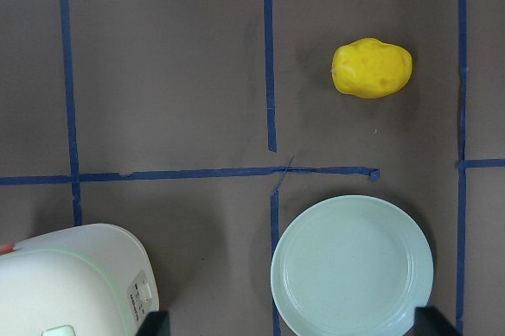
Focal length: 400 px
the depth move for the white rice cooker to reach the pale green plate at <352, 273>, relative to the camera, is farther
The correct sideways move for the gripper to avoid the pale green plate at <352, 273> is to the left.
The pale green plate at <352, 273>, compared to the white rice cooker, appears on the right side in the image.
